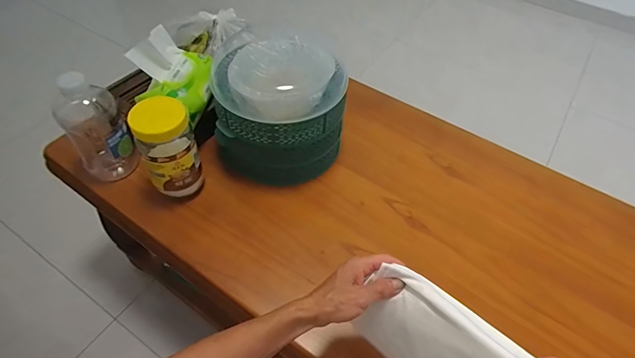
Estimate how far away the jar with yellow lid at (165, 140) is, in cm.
63.3
